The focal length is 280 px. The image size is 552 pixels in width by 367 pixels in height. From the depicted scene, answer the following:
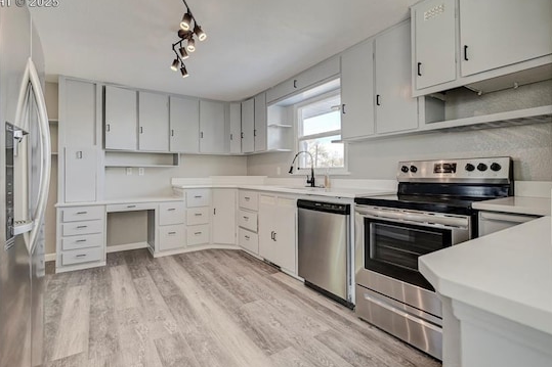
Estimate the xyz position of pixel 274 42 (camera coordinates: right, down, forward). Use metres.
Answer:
(-0.02, -1.32, 2.63)

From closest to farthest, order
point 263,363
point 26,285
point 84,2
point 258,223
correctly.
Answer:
1. point 26,285
2. point 263,363
3. point 84,2
4. point 258,223

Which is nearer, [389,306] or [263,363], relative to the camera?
[263,363]

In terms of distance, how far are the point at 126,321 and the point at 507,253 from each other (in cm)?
232

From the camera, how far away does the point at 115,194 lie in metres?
3.92

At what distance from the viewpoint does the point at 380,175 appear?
281cm

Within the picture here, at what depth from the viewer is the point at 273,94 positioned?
12.7 ft

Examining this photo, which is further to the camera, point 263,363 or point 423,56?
point 423,56

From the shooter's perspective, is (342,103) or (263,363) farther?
(342,103)

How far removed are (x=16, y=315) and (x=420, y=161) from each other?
8.71 ft

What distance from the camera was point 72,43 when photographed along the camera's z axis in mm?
2517

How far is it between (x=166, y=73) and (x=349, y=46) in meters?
2.08

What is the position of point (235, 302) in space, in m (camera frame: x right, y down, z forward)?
(-0.36, 1.03, 2.37)

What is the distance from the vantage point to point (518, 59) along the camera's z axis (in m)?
1.68

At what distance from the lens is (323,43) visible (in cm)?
268

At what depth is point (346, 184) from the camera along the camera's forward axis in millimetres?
3117

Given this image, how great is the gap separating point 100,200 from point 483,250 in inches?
151

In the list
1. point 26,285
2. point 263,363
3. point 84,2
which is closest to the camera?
point 26,285

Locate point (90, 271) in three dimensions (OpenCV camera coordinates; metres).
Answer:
(-2.16, 1.02, 3.09)

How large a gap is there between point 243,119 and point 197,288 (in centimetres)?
283

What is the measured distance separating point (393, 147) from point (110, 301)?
2922mm

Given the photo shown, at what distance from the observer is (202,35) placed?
2011 mm

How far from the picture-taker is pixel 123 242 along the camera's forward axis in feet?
13.1
